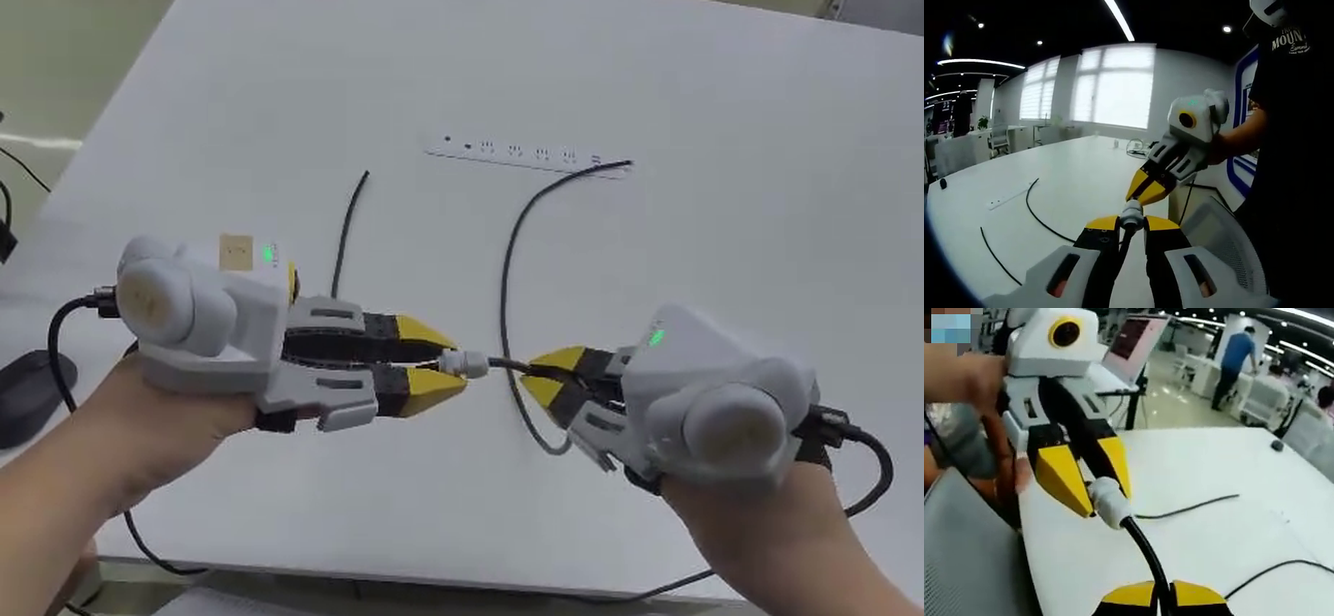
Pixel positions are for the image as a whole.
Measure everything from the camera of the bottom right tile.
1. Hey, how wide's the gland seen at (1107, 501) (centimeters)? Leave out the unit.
1.9
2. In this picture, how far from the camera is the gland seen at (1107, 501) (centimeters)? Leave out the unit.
12.0
